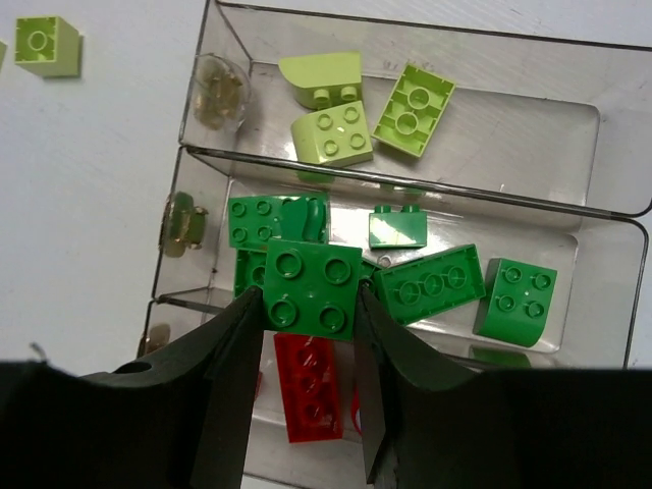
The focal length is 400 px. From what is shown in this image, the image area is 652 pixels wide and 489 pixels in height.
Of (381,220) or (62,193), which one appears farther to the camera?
(62,193)

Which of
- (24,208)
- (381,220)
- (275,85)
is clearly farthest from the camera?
(24,208)

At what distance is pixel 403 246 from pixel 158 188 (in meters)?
0.171

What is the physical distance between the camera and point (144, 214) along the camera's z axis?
0.273 meters

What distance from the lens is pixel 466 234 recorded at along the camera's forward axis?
0.802 feet

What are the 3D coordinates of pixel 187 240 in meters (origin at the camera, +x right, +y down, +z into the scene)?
(-0.078, -0.005, 0.225)

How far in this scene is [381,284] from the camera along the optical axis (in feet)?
0.693

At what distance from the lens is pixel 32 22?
26.3cm

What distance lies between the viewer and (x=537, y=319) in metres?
0.216

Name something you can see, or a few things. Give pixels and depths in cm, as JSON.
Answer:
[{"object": "dark green two-by-two lego", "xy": [311, 290], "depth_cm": 13.5}, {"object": "containers", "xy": [611, 219], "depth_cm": 18.0}]

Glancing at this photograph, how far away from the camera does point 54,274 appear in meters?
0.280

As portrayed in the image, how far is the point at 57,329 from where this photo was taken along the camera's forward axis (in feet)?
0.915

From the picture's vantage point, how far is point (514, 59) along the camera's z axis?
0.674ft

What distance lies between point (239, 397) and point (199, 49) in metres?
0.186

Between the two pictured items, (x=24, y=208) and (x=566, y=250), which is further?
(x=24, y=208)

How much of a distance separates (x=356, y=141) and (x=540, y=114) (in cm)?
11.5

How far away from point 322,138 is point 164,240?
0.349 feet

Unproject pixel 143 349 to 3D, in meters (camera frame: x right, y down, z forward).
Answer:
(-0.091, 0.050, 0.197)
